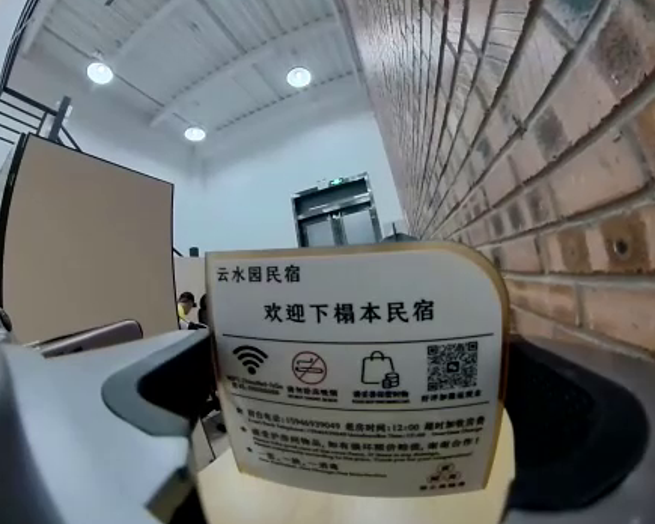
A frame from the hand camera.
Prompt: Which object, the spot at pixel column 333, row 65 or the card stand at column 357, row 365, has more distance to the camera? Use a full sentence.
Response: Between the spot at pixel column 333, row 65 and the card stand at column 357, row 365, the more distant from the lens is the spot at pixel column 333, row 65.

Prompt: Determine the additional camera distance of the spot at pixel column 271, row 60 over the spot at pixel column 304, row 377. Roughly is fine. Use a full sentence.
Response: Compared with the spot at pixel column 304, row 377, the spot at pixel column 271, row 60 is farther from the lens by 12 feet.

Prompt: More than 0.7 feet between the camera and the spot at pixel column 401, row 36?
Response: Yes

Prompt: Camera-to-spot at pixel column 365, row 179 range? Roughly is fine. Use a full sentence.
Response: The depth of the spot at pixel column 365, row 179 is 15 feet.

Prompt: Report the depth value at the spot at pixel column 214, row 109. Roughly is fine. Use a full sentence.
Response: Along the camera's viewing axis, the spot at pixel column 214, row 109 is 16 feet out.

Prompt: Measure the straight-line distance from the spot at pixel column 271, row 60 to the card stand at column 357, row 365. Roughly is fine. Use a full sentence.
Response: In the real scene, the spot at pixel column 271, row 60 and the card stand at column 357, row 365 are separated by 19 feet, point to point.

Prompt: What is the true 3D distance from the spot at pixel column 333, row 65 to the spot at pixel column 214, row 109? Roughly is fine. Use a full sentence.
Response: The distance from the spot at pixel column 333, row 65 to the spot at pixel column 214, row 109 is 11 feet.

